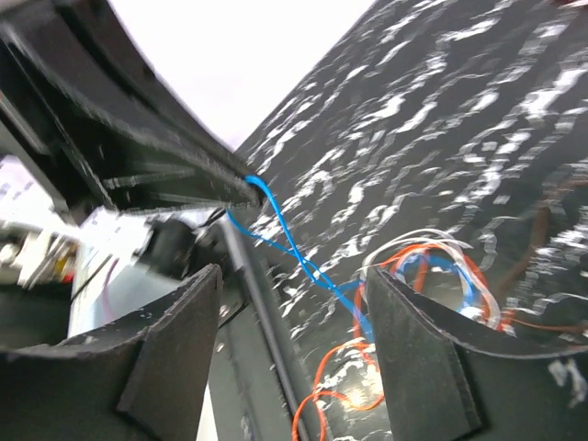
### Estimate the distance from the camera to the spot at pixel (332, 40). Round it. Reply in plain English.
I'd say 0.68 m.

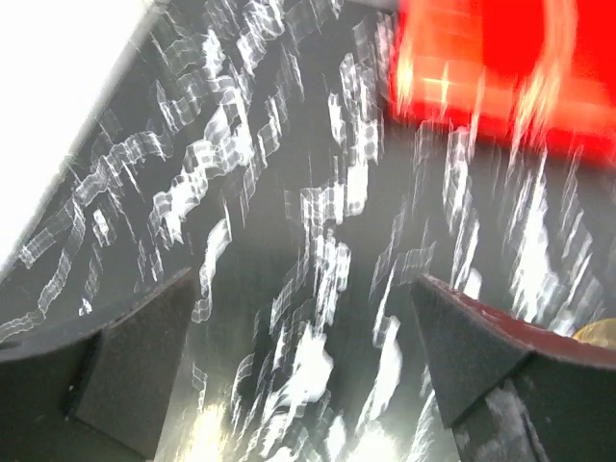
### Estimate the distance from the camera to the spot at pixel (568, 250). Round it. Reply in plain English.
I'd say 0.30 m.

